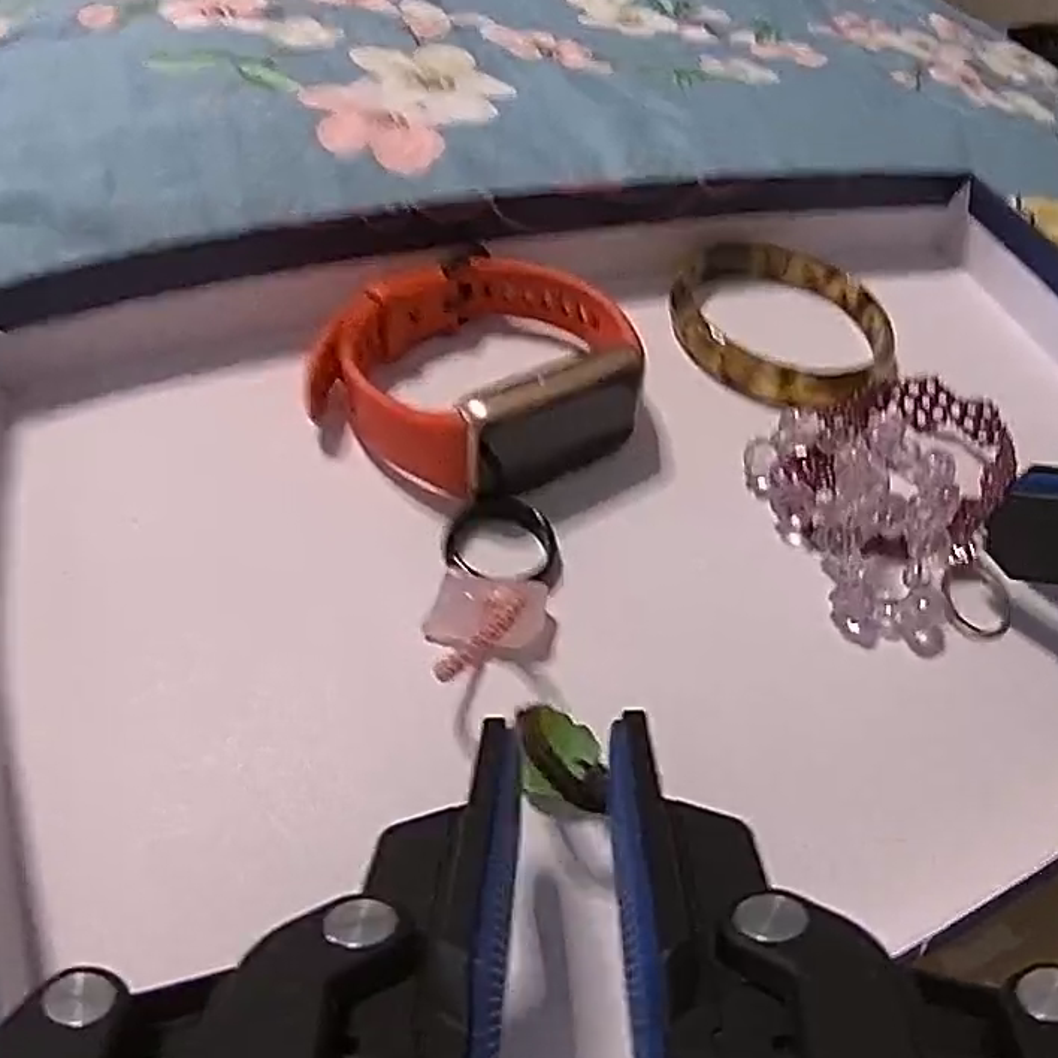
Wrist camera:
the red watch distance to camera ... 183 mm.
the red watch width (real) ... 71 mm.
